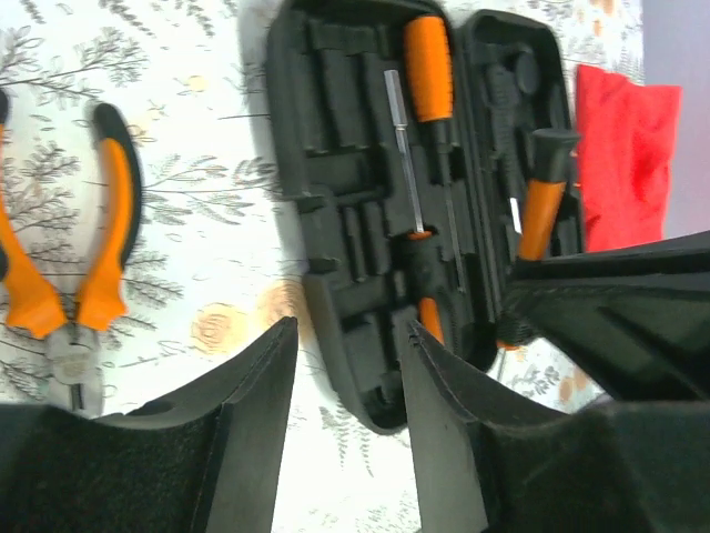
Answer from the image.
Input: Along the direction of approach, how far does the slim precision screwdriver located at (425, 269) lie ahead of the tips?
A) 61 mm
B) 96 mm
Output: B
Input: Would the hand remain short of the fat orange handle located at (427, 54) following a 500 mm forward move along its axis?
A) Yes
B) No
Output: B
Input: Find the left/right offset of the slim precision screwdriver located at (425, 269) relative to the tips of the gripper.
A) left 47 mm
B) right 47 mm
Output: B
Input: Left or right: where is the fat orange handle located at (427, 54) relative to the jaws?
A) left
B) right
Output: B
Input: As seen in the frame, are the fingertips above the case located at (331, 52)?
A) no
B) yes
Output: A
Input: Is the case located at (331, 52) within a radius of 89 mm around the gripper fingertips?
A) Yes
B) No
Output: B
